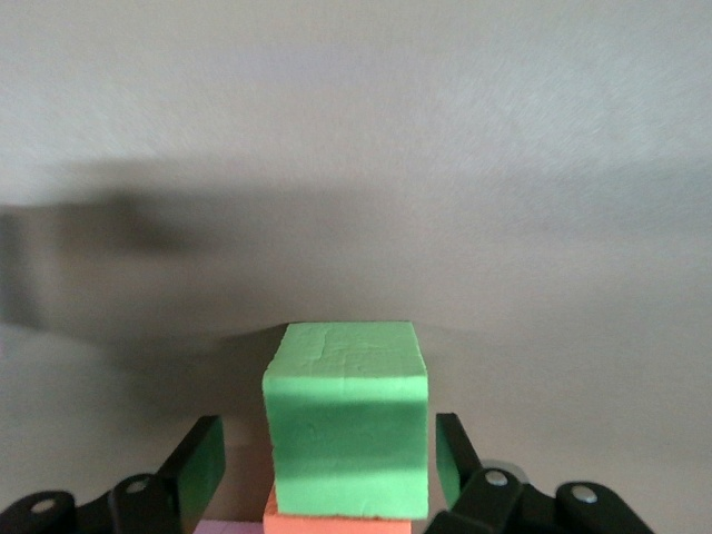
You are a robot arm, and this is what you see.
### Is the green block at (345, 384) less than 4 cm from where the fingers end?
Yep.

